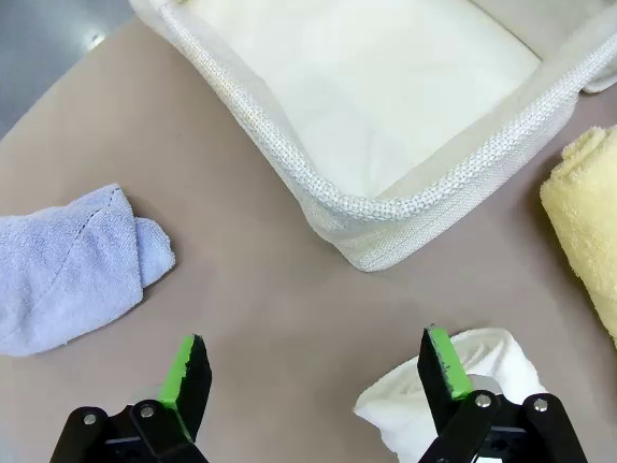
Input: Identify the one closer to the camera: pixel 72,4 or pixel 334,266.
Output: Pixel 334,266
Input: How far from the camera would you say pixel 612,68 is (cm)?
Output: 19.5 centimeters
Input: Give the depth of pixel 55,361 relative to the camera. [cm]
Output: 26.7 centimeters
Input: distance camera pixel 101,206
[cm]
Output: 23.2 centimeters
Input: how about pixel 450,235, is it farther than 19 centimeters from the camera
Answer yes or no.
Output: Yes
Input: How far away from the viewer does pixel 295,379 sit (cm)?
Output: 24.1 centimeters
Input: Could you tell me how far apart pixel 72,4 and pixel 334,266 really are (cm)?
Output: 206.8 centimeters
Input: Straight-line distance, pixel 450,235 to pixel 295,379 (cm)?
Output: 13.7 centimeters
